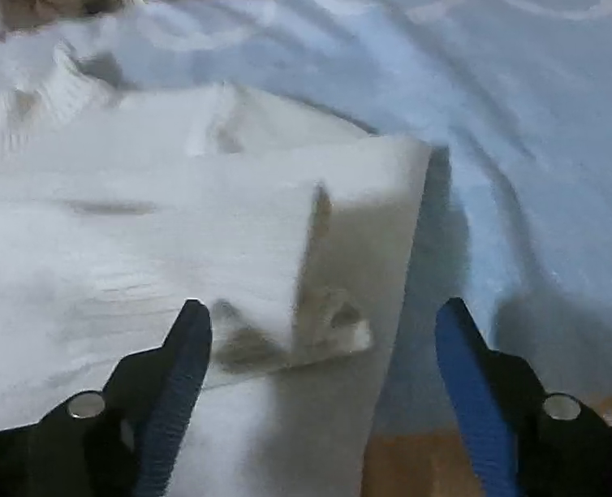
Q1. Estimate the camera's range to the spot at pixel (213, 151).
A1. 7.1 inches

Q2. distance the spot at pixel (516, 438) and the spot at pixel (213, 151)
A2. 5.7 inches

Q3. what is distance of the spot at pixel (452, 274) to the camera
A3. 6.1 inches

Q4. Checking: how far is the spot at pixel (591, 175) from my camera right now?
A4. 6.7 inches

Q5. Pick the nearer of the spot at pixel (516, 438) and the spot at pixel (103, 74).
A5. The spot at pixel (516, 438)

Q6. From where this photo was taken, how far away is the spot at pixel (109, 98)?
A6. 8.1 inches

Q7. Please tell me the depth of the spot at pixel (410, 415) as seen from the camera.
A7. 5.3 inches

